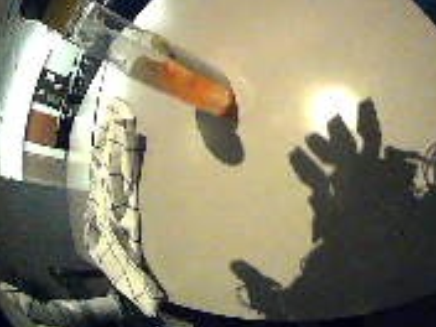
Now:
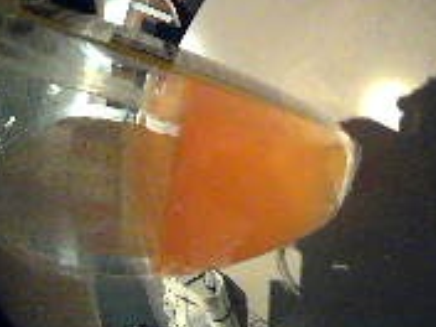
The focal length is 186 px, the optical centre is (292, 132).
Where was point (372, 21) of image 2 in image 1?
[227, 17]
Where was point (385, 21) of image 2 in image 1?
[230, 18]
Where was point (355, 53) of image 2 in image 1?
[216, 29]
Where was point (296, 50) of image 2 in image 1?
[201, 25]
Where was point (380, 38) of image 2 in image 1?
[225, 24]
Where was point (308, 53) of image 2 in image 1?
[204, 27]
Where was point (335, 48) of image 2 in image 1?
[212, 26]
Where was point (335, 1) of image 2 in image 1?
[223, 6]
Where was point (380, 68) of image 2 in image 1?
[219, 35]
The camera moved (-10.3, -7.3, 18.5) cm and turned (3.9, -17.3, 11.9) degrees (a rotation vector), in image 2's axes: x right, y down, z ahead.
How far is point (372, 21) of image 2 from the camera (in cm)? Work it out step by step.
In image 1: (227, 17)
Lens distortion: too large to triangulate
Estimated depth ≈ 10.1 cm
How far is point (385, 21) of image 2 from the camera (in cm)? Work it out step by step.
In image 1: (230, 18)
Lens distortion: too large to triangulate
Estimated depth ≈ 9.6 cm
